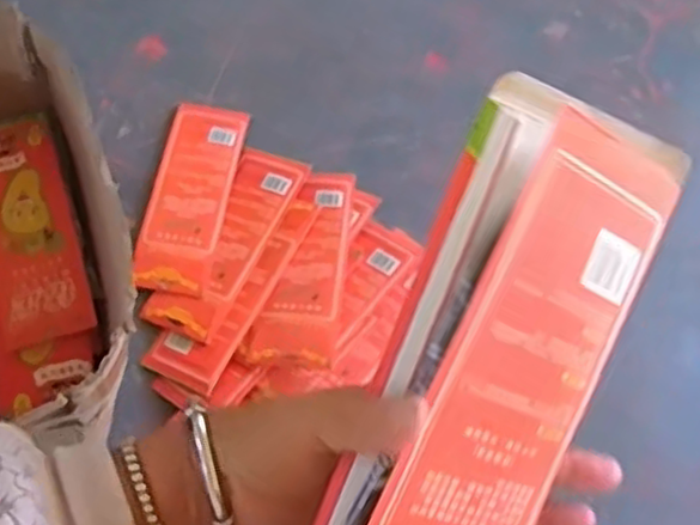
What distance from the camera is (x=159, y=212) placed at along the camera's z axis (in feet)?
2.96

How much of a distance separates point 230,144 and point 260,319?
23.4cm

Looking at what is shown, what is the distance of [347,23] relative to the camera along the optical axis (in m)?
1.12

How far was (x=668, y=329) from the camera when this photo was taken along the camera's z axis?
969 millimetres

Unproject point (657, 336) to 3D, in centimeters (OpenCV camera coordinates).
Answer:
(31.3, 7.4, 96.2)

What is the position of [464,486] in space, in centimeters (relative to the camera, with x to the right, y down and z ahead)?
(3.8, 8.0, 32.1)

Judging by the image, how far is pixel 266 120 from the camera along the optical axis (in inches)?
41.23

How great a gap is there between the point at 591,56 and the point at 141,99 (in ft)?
1.92

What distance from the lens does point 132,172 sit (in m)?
0.91

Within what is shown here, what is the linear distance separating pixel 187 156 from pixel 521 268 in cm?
70.7

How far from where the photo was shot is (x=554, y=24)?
44.88 inches

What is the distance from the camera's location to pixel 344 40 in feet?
3.65

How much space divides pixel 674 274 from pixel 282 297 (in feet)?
1.46

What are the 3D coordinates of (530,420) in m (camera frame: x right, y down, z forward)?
(0.063, 0.057, 0.330)

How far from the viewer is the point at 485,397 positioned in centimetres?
31.2

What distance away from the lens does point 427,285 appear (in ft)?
1.05
